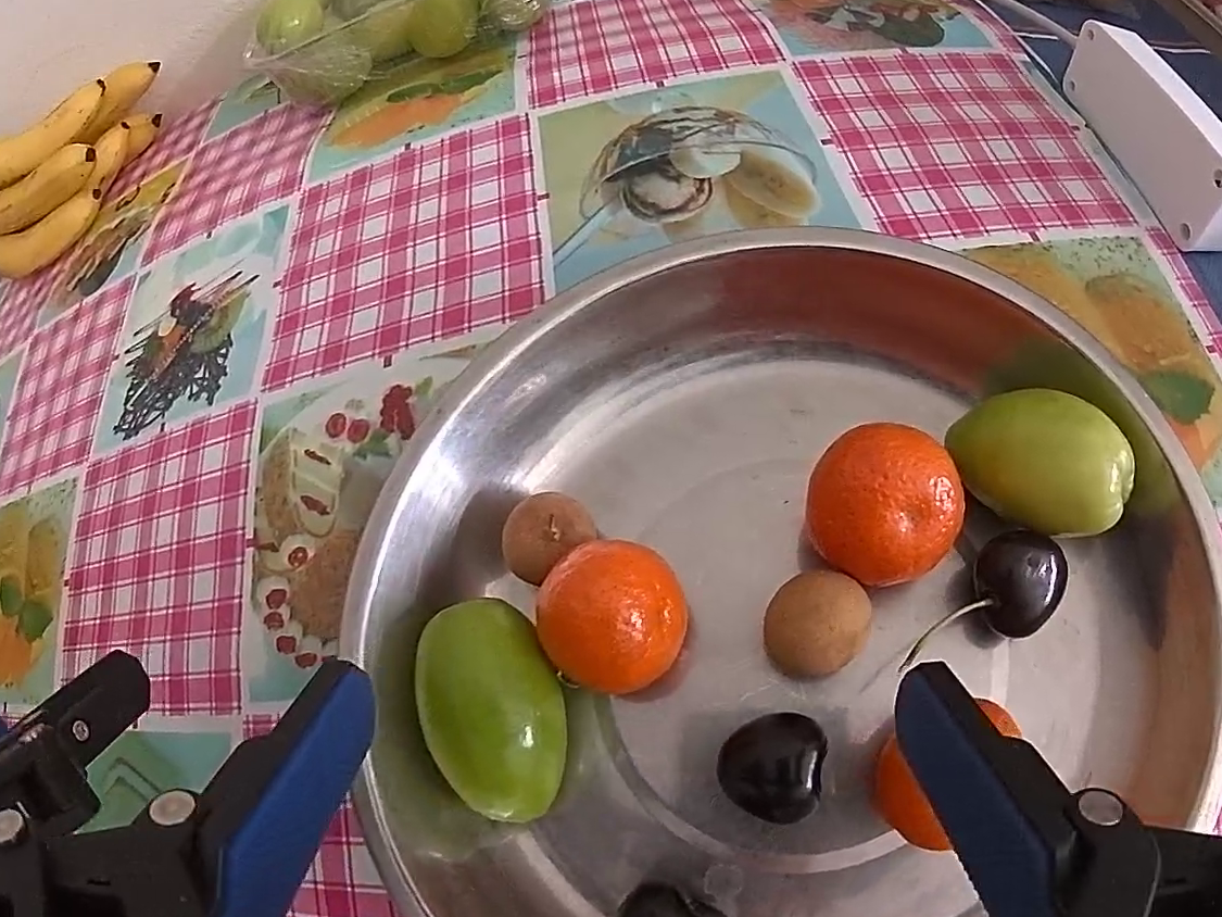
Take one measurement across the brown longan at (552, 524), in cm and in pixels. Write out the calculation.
Real span ≈ 2.5 cm
Endpoints: (505, 562), (580, 502)
Apparent span = √((580 − 505)² + (562 − 502)²) = 96 px
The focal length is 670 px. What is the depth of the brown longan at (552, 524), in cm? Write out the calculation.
Distance = focal length × real span / apparent span = 670 × 2.5 / 96 = 17.4 cm
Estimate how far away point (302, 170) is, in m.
0.29
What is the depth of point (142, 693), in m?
0.14
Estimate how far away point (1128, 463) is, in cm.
13.2
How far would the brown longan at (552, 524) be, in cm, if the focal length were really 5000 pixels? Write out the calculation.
Distance = focal length × real span / apparent span = 5000 × 2.5 / 96 = 130.2 cm
